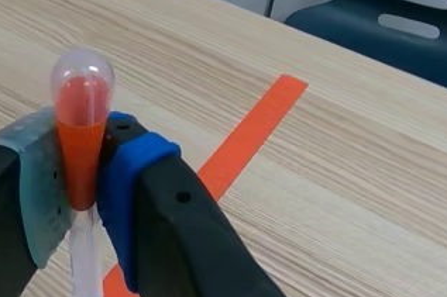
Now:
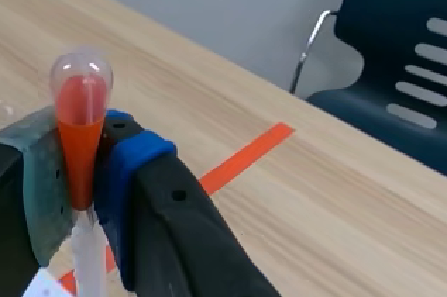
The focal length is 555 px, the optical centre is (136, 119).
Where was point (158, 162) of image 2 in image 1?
on the gripper
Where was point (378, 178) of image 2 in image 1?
out of view
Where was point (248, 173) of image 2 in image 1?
[249, 173]
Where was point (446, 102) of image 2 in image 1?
out of view
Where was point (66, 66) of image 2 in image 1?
moved
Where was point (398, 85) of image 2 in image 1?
out of view
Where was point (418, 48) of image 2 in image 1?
out of view
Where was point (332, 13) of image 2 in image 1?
out of view
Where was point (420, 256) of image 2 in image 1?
out of view
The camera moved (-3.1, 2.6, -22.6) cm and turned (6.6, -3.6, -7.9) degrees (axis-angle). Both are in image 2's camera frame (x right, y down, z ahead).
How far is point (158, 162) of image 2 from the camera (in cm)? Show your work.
In image 1: it moves with the camera, so can't triangulate
Depth: about 10.1 cm
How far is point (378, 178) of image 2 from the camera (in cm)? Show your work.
In image 1: out of view, so can't triangulate
Depth: about 56.4 cm
